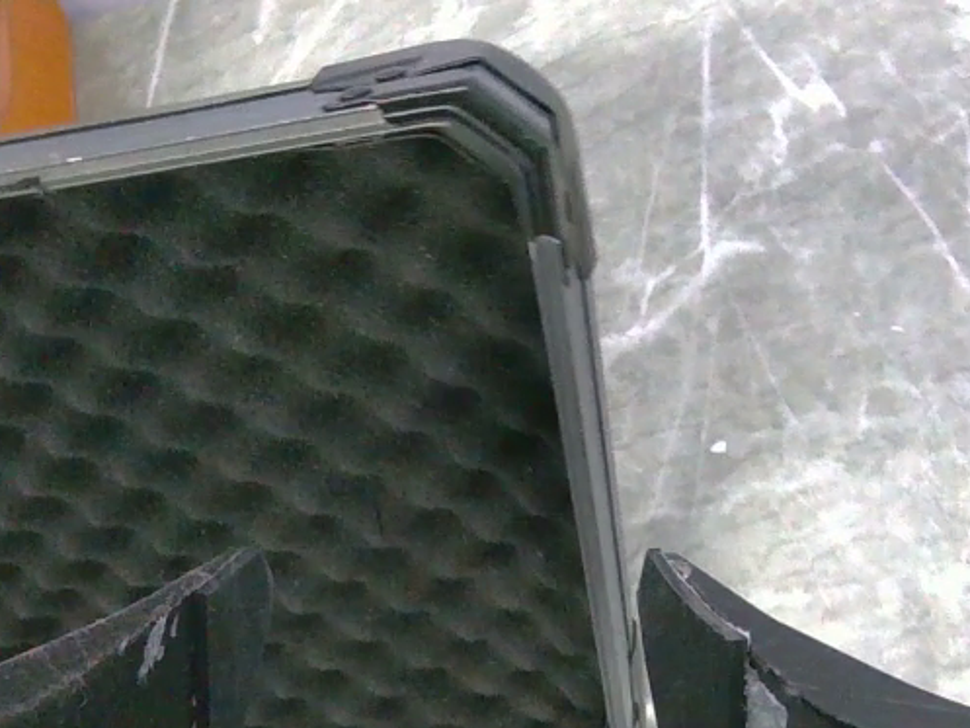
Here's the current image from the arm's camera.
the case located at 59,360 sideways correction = Left 9.9 centimeters.
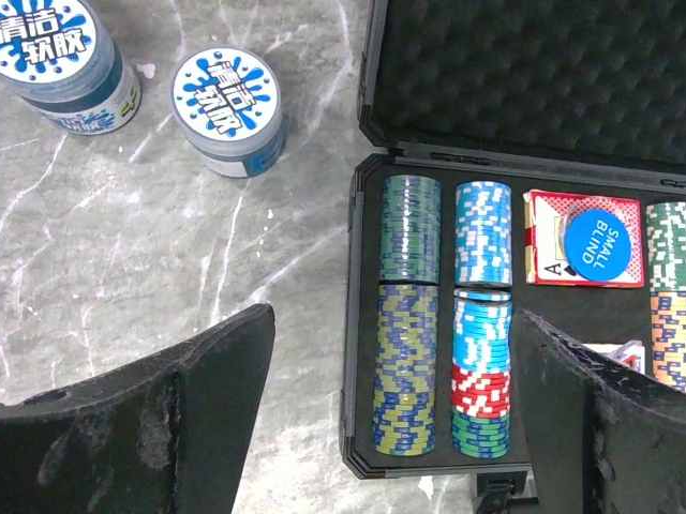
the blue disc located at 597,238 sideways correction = Right 13.5 centimeters.
